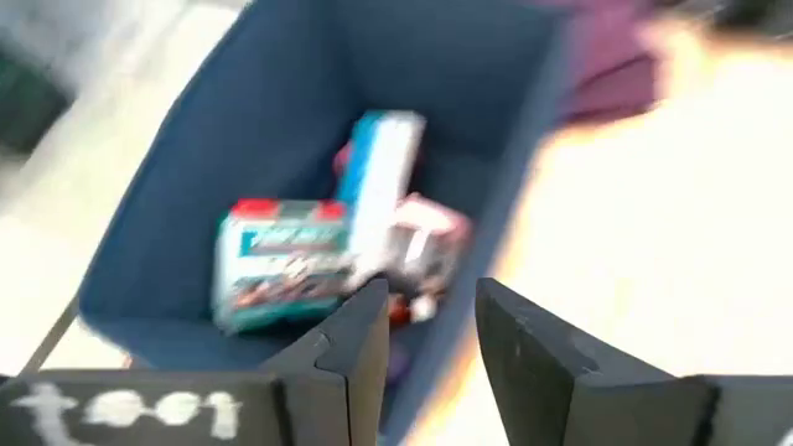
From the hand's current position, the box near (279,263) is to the left.
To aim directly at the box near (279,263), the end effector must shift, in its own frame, down.
